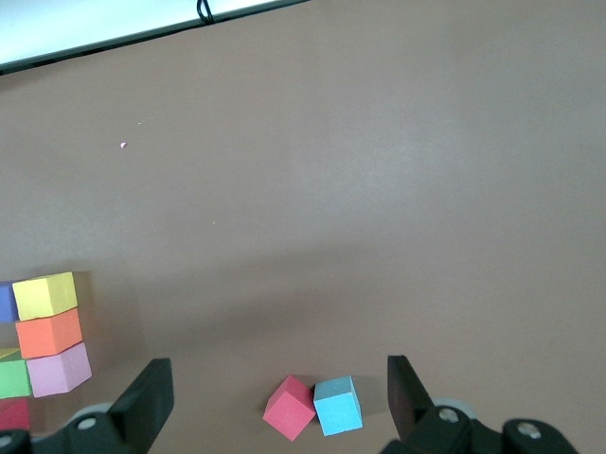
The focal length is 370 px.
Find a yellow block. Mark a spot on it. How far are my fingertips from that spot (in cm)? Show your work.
Where the fingertips would meet: pixel (281, 361), depth ≈ 16.4 cm
Yellow block: pixel (47, 295), depth ≈ 57.7 cm
Forward = object depth - fingertip depth = 57.7 - 16.4 = 41.3 cm
Right of the fingertips ≈ -39.9 cm
Down from the fingertips ≈ 4.7 cm
Distance = √(forward² + right² + down²) = √(41.3² + (-39.9)² + 4.7²) = 57.6 cm
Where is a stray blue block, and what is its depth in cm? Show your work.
Location: (335, 399)
Edge pixels: (317, 411), (358, 400)
Apparent size = √((358 - 317)² + (411 - 400)²) = 42 px
Physical size ≈ 6.6 cm
Depth = focal length · physical size / apparent size = 370 · 6.6 / 42 = 58.1 cm
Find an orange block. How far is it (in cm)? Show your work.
Location: (47, 336)
Edge pixels: (46, 318), (54, 354)
Apparent size = √((54 - 46)² + (354 - 318)²) = 37 px
Physical size ≈ 6.0 cm
Depth = focal length · physical size / apparent size = 370 · 6.0 / 37 = 60.0 cm
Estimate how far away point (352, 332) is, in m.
0.608
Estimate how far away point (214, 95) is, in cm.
60.1
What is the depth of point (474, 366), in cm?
59.8
